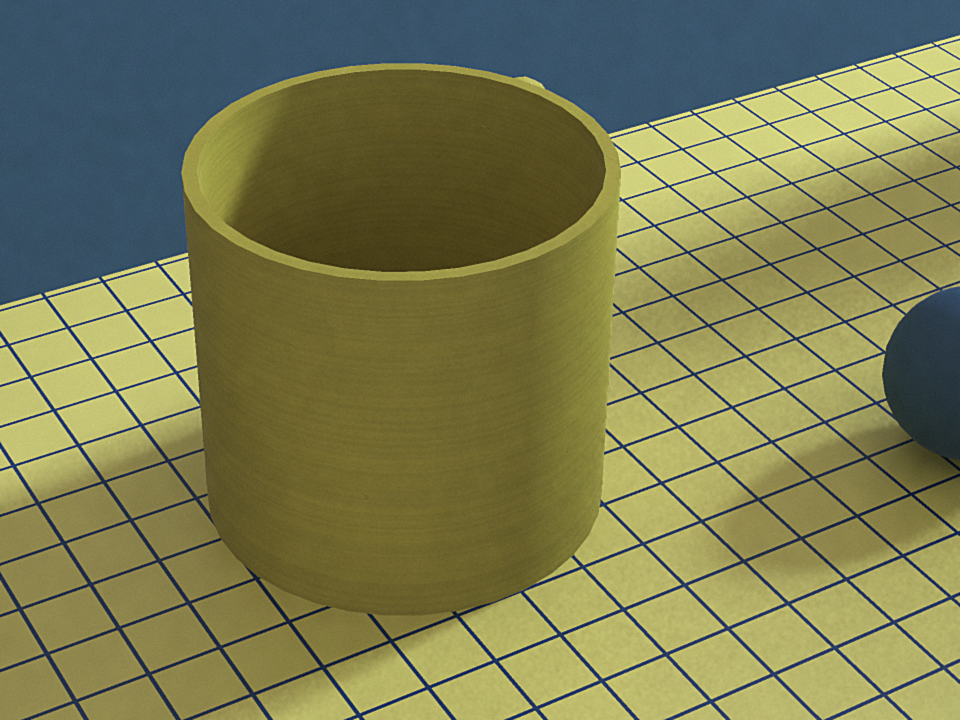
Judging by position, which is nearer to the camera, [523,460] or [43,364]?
[523,460]

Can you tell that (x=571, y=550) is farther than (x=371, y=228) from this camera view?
No

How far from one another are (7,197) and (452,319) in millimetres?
556

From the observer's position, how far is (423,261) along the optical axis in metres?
0.474

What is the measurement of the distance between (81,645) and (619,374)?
0.492 ft

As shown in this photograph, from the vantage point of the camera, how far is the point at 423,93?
1.473 ft

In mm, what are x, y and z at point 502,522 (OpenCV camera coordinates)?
(5, 33, 416)

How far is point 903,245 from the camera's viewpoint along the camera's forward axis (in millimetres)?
546

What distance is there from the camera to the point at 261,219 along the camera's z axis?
0.450 metres

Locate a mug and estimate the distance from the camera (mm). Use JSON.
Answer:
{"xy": [402, 376], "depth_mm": 389}

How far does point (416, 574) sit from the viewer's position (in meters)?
0.417

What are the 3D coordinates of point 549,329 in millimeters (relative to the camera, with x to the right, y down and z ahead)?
(13, -6, 396)

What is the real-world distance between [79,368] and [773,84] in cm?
68.0

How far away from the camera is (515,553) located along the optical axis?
42.3cm

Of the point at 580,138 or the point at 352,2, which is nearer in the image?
the point at 580,138

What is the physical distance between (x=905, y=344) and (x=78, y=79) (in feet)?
1.710

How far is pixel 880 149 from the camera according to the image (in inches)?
23.17

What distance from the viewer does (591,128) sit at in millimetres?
425
